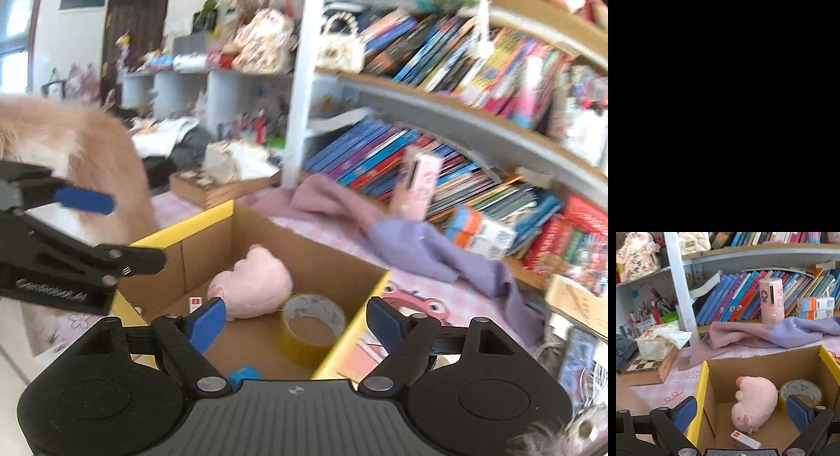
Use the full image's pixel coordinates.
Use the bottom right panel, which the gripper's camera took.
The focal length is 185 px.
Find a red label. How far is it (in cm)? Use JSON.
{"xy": [745, 439], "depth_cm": 28.4}
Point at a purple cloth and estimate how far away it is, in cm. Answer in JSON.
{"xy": [779, 332], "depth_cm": 55.0}
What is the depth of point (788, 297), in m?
0.673
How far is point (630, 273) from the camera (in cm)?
51.3
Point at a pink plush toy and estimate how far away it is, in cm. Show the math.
Position in the image: (756, 401)
Endpoints: (736, 402), (774, 408)
Span in the image = √((774 − 736)² + (408 − 402)²) = 38 px
Actual span ≈ 7.0 cm
Distance = focal length × actual span / span in the image = 185 × 7.0 / 38 = 34.1 cm
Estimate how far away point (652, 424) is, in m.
0.080
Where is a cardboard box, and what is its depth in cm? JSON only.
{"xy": [766, 364], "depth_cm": 35.6}
